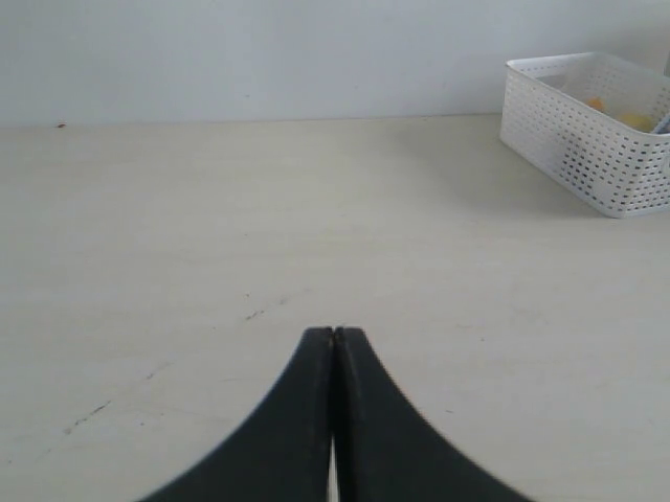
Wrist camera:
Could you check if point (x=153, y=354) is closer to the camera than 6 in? no
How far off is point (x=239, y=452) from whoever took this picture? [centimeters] ~6.9 cm
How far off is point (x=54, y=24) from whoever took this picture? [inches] ~22.7 in
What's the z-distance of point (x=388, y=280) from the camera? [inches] ~16.2 in
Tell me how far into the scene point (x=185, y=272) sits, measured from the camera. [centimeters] ~41.9 cm
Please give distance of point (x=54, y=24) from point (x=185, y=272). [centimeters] ~36.0 cm
